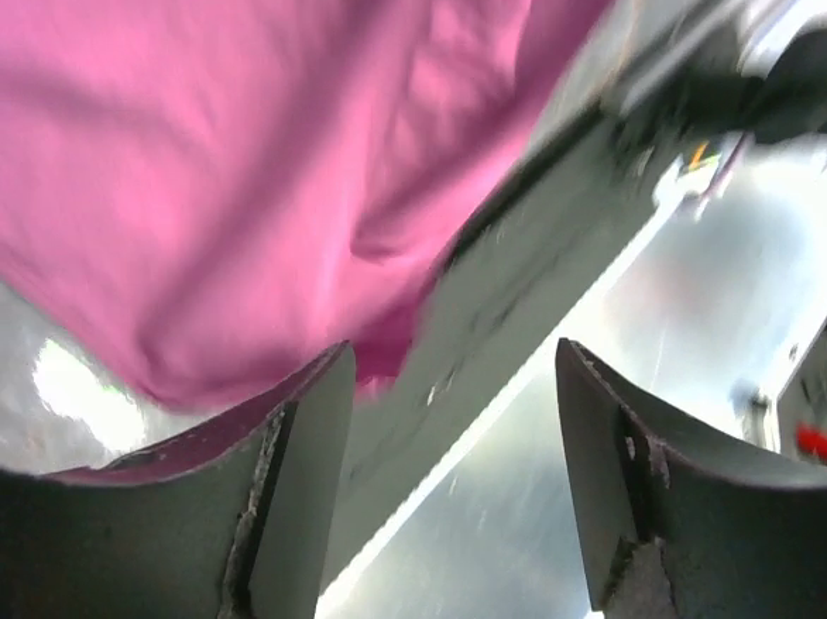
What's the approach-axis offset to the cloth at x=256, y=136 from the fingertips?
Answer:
Something like 14.5 cm.
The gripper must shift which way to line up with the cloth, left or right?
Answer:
Left!
